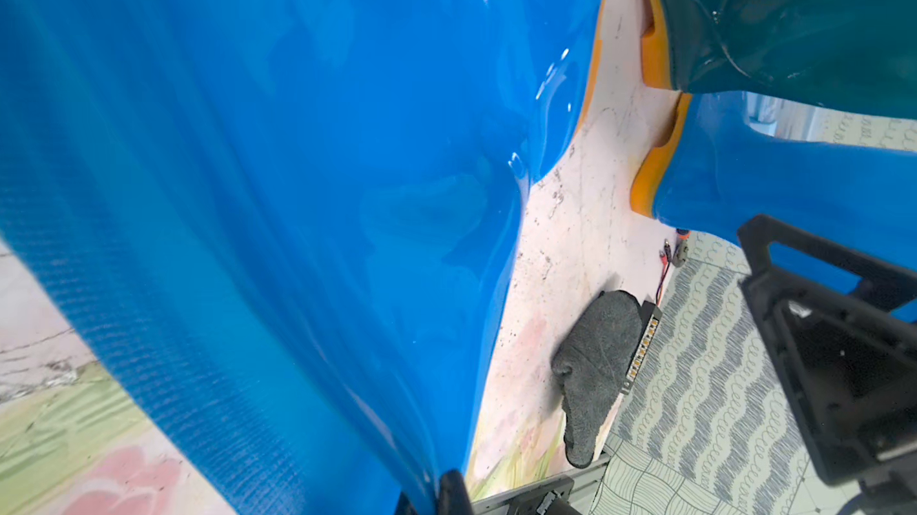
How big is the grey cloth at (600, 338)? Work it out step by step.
True size: about 16.5 cm
Endpoints: (565, 427), (620, 290)
Size in pixels = sqrt((620 - 565)^2 + (427 - 290)^2) = 148 px
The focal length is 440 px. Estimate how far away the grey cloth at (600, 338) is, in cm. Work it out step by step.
Depth = focal length * true size / size in pixels = 440 * 16.5 / 148 = 49.1 cm
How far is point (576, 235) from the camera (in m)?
0.439
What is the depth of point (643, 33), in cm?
41.2
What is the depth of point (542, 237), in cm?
38.9
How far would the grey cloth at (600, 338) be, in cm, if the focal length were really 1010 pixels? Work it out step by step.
Depth = focal length * true size / size in pixels = 1010 * 16.5 / 148 = 112.6 cm
